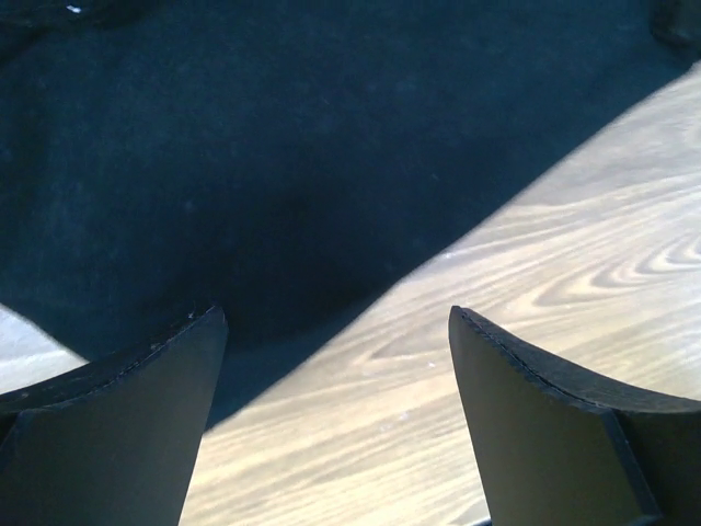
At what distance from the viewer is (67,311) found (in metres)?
0.154

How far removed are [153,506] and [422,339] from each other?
0.138 meters

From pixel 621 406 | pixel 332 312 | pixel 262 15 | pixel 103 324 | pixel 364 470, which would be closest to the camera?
pixel 621 406

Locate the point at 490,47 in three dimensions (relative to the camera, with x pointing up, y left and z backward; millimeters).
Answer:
(81, -50, -155)

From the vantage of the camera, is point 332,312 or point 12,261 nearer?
point 12,261

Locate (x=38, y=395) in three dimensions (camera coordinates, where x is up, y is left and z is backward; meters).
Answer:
(-0.023, 0.057, -0.076)

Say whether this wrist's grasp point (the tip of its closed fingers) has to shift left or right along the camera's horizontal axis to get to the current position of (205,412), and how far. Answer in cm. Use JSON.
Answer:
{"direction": "left", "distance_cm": 4.0}

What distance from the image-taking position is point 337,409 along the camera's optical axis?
0.214 meters

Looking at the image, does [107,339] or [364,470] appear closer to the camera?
[107,339]

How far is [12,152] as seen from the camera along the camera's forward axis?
0.127 meters

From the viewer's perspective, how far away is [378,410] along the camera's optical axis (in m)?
0.222

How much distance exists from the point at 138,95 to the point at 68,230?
5.1 cm

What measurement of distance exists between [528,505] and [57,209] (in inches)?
6.20

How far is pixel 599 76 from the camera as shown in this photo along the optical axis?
172 millimetres

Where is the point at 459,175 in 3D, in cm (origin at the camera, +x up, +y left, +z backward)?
(3.8, -4.3, -17.5)

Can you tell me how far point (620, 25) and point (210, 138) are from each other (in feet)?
0.529

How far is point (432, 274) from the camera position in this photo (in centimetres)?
19.3

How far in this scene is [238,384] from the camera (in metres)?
0.189

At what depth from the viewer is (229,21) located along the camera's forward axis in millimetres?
128

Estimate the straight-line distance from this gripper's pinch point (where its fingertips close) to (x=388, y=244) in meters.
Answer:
0.045

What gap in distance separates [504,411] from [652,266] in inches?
7.51

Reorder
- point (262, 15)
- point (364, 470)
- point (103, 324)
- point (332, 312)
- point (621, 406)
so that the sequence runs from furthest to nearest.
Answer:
point (364, 470)
point (332, 312)
point (103, 324)
point (262, 15)
point (621, 406)

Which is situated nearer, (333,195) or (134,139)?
(134,139)

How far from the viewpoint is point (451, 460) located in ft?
0.859

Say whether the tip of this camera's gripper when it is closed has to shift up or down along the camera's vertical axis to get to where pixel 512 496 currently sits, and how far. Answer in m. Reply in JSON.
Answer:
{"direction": "down", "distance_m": 0.035}

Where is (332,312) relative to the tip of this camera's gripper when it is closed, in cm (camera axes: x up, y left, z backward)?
(-0.3, 0.3, -3.7)

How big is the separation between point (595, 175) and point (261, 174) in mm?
150
